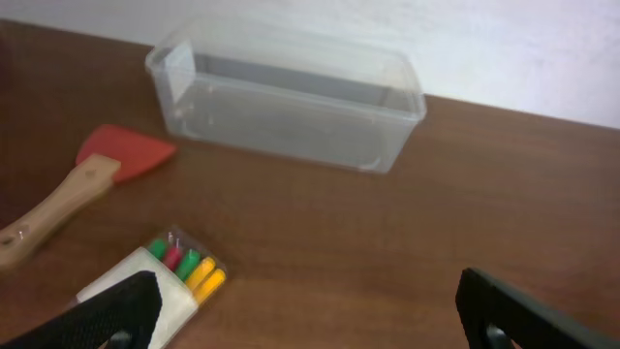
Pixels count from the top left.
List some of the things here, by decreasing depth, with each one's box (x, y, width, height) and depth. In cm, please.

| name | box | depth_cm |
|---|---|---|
| red spatula | [0, 125, 175, 144] | 34.3 |
| clear plastic container | [145, 17, 280, 156] | 33.5 |
| clear plastic container | [76, 226, 152, 123] | 25.6 |

